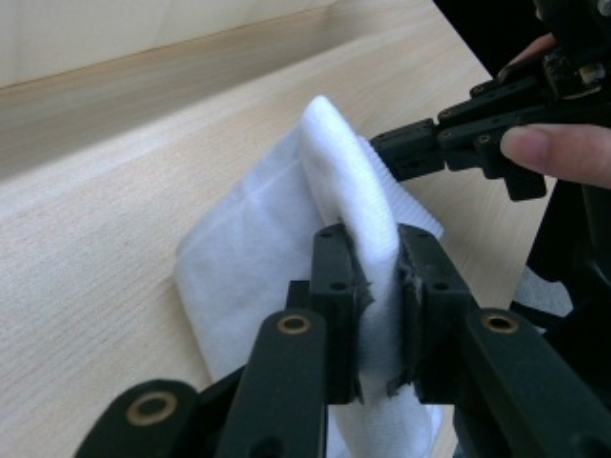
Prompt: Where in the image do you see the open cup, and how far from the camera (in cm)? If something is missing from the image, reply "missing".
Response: missing

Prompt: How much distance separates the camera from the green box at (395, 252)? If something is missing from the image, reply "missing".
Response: missing

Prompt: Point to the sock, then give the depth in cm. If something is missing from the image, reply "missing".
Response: (258, 228), 12.9 cm

